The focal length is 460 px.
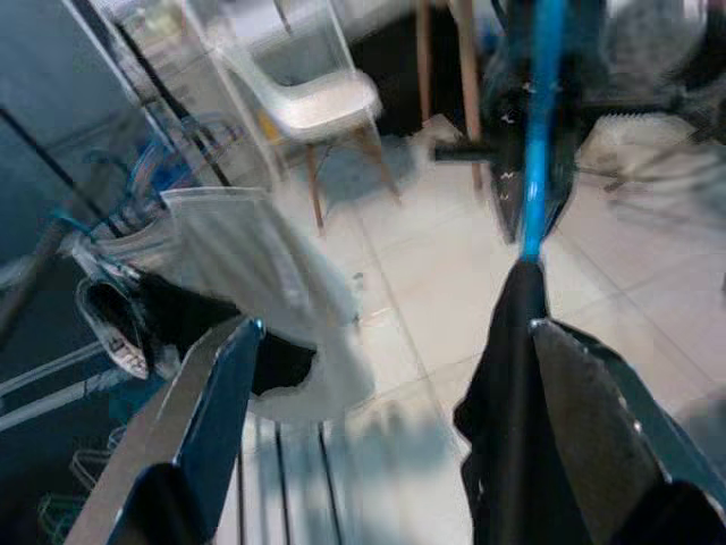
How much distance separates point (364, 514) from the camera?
1016 millimetres

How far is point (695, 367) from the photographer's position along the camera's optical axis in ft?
3.483

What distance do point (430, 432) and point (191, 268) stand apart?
71.6 centimetres

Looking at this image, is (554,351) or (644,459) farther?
(554,351)

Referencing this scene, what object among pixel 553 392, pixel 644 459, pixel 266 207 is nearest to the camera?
pixel 644 459

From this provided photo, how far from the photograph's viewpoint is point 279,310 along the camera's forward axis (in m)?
0.708

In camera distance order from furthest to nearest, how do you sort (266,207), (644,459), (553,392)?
(266,207)
(553,392)
(644,459)

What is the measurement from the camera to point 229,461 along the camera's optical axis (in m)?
0.086

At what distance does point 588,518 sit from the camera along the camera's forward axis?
82 millimetres

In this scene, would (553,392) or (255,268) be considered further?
(255,268)

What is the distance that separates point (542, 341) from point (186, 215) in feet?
2.017

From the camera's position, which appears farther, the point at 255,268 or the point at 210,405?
the point at 255,268

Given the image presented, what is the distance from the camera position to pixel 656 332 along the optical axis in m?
1.168

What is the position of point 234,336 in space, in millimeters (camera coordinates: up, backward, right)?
(-13, -93, -27)

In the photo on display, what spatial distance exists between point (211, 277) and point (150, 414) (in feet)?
2.068

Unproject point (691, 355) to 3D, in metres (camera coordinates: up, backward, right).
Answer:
(-0.197, -1.088, 0.767)

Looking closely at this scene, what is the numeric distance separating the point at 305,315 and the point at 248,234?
153 mm

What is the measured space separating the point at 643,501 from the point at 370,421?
3.851 ft

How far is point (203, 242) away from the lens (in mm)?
652

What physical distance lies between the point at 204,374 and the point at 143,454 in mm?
16

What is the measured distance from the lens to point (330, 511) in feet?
3.438

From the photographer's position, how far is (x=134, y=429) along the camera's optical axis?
0.072m

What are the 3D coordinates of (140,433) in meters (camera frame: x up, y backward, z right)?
(-0.025, -0.071, -0.035)
